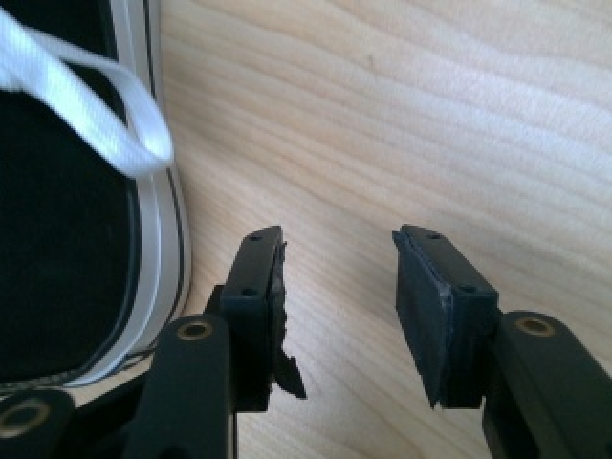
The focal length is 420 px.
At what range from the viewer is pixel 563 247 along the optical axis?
120mm

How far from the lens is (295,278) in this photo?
0.138 m

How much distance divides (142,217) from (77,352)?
3.9 centimetres

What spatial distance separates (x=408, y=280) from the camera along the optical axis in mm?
91

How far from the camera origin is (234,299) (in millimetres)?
71

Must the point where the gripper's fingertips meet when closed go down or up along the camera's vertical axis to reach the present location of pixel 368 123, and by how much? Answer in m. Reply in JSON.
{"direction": "up", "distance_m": 0.041}

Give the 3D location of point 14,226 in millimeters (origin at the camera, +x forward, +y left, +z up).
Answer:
(92, 65, 1)

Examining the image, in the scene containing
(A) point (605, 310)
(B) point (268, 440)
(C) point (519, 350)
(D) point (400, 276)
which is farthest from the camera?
(B) point (268, 440)

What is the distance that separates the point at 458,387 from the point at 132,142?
90 mm

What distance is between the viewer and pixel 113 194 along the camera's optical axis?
110 millimetres

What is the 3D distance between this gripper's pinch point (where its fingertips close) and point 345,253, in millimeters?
23

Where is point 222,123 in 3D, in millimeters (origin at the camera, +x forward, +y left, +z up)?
(147, 29, 38)

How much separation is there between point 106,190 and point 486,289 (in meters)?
0.094

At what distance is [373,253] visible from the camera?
13.3cm

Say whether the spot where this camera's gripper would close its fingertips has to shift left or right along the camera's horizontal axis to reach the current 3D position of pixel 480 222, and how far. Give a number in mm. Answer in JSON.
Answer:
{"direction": "right", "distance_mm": 44}

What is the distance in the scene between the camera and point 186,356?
0.063 meters

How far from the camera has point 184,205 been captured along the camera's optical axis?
143 mm

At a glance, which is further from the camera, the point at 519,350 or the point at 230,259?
the point at 230,259

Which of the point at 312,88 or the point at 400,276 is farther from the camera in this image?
the point at 312,88

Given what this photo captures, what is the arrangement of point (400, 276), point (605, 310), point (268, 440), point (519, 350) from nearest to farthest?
1. point (519, 350)
2. point (400, 276)
3. point (605, 310)
4. point (268, 440)

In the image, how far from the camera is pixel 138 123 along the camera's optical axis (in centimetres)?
11.5

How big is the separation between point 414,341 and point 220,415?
0.162 feet

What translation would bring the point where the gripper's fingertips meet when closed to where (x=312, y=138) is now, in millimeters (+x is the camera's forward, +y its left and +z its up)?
(27, 7, 37)

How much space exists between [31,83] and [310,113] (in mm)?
80

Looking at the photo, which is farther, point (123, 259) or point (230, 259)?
point (230, 259)

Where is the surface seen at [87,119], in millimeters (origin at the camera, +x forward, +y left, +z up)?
(95, 50, 25)

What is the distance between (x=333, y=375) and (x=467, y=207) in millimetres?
68
